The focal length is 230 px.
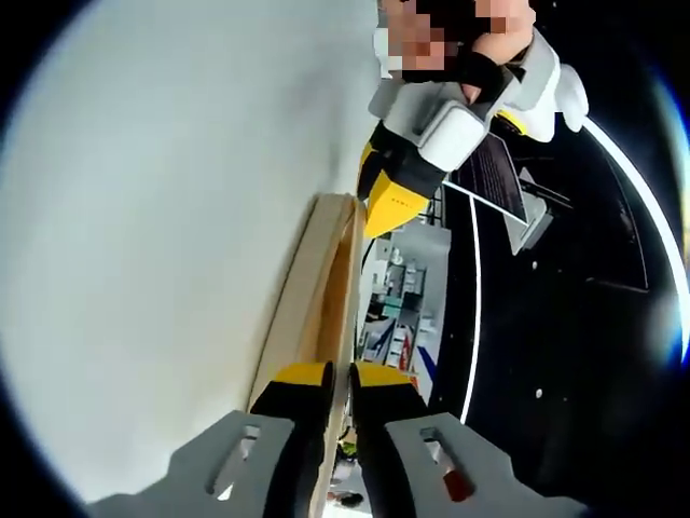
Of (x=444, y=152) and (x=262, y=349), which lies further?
(x=262, y=349)

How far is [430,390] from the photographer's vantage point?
13.475 ft

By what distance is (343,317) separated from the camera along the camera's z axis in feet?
0.381

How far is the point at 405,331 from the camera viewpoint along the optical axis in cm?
459.6

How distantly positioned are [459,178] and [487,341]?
3644 millimetres

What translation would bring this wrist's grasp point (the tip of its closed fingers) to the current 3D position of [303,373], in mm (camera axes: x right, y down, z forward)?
(-28, -6, -39)

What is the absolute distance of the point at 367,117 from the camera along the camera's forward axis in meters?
0.256

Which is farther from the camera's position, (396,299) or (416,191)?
(396,299)

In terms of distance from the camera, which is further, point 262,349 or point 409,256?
point 409,256

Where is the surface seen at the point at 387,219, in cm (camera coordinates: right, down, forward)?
(2.4, -2.1, 12.0)

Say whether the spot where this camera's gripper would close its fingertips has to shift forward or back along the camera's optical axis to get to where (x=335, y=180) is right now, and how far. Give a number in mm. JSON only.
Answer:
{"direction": "forward", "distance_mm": 66}

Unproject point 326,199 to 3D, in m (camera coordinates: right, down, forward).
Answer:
(-0.010, -0.039, 0.146)

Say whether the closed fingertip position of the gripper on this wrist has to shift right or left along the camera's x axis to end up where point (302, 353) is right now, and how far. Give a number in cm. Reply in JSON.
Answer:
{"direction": "left", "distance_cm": 3.2}

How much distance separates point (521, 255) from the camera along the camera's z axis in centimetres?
266.8

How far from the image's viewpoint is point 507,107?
0.085 m

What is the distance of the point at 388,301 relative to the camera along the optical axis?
12.370ft

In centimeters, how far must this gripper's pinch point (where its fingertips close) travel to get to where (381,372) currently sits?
3.8

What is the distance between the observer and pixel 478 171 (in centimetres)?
41.7

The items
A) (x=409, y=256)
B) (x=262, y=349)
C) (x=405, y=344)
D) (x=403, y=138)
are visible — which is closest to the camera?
(x=403, y=138)

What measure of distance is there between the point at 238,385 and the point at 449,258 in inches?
220.38

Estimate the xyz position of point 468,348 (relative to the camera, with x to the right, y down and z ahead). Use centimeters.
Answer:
(249.0, 175.2, 375.1)

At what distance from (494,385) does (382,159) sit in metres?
3.710

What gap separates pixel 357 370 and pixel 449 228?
232.27 inches

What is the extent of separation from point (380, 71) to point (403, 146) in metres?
0.298

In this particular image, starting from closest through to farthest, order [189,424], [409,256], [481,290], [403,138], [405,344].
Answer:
[189,424] < [403,138] < [481,290] < [405,344] < [409,256]

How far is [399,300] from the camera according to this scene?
370.7 centimetres

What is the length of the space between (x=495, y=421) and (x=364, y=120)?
3752 mm
